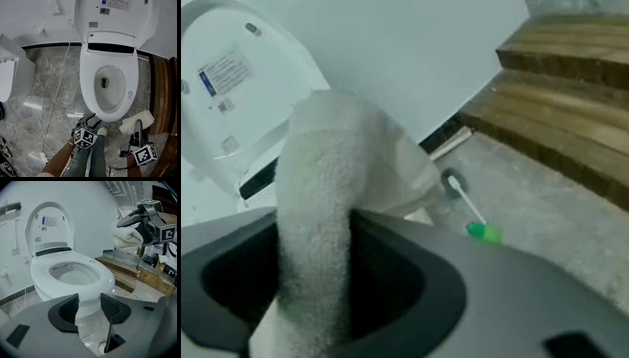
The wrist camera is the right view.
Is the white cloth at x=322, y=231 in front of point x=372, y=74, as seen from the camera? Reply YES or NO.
YES

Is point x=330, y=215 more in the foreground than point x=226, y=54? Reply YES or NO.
YES

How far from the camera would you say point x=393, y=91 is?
32.7 inches

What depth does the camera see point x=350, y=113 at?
4.0 inches

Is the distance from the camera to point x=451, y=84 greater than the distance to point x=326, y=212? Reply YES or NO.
YES

